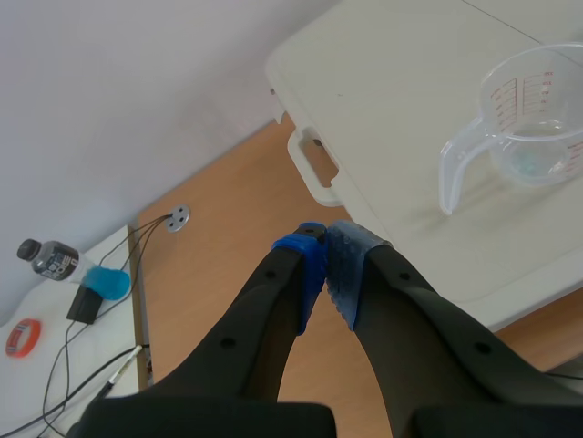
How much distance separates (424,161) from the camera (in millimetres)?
379

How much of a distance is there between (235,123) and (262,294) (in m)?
0.817

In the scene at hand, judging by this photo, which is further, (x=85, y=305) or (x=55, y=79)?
(x=85, y=305)

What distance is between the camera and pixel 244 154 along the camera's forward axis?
84.8 cm

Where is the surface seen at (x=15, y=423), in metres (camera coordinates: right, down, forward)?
(-0.587, 0.416, 0.748)

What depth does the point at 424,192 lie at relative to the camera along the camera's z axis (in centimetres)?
36.1

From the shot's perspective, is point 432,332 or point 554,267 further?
point 554,267

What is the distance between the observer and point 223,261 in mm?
721

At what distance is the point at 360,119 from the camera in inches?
17.51

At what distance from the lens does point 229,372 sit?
61 mm

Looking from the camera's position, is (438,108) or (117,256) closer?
(438,108)

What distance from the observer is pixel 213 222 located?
786 mm

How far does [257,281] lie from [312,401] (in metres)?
0.506

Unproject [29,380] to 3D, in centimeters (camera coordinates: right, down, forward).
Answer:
(-59.1, 34.5, 79.3)

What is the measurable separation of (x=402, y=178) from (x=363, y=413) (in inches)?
13.03

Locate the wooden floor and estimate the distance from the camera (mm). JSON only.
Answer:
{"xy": [229, 229], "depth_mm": 756}

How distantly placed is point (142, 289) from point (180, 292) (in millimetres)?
123

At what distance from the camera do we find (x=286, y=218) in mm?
701
